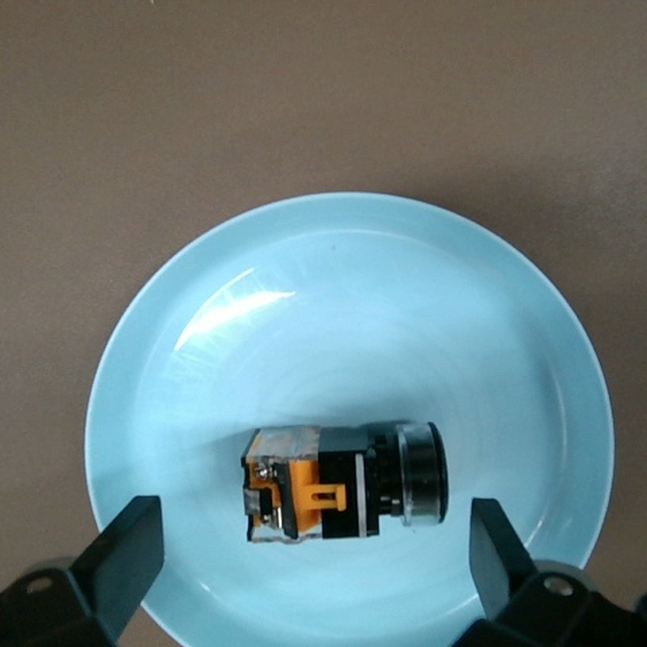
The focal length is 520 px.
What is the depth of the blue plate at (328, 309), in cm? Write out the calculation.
True size ~ 18.1 cm
Edge pixels: (88, 419), (609, 419)
Apparent size = 609 - 88 = 521 px
Distance = focal length * true size / apparent size = 520 * 18.1 / 521 = 18.1 cm
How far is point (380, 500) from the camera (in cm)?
17.0
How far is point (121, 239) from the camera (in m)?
0.193
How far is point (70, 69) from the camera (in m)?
0.187
